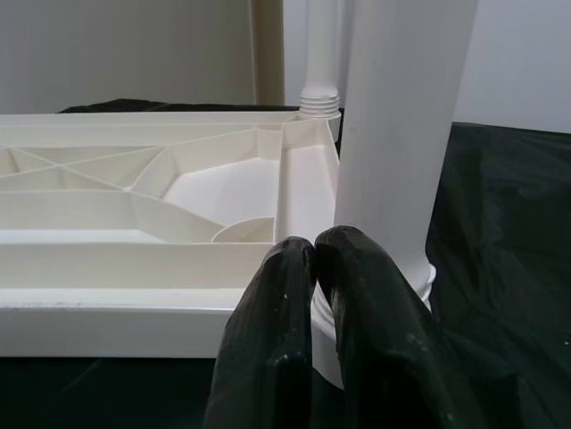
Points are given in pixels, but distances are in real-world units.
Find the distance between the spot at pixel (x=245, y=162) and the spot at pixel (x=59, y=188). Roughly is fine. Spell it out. fifteen centimetres
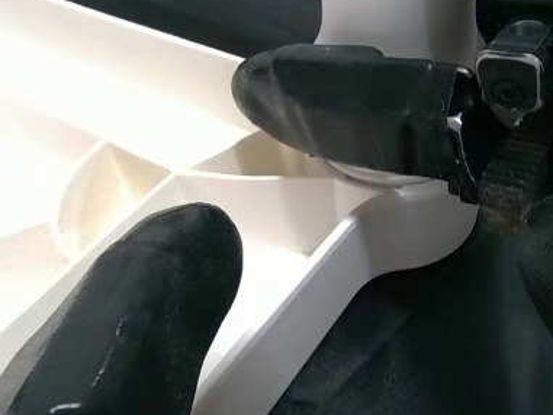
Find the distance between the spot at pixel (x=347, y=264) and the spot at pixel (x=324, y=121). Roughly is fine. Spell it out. four centimetres
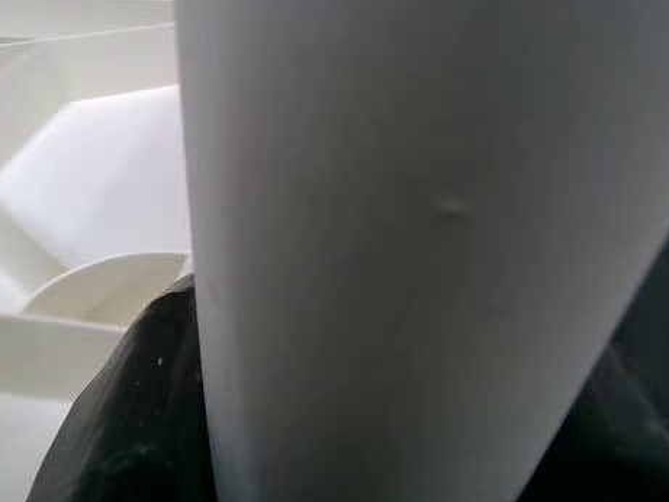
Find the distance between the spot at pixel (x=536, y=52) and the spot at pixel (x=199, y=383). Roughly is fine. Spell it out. four centimetres
